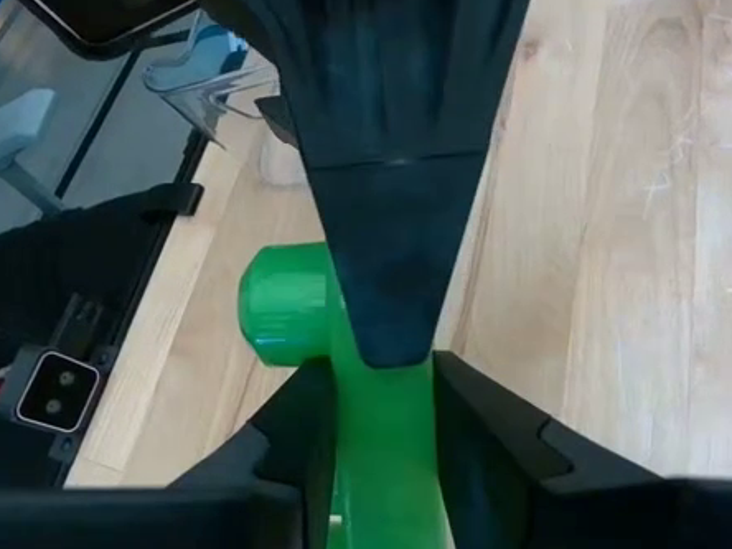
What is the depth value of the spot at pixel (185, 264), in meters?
0.367m
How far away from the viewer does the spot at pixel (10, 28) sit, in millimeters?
3085mm
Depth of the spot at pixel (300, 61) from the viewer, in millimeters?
72mm
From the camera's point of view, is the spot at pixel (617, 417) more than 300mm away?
nope
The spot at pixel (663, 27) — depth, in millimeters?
311mm
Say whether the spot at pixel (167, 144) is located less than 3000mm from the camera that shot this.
yep
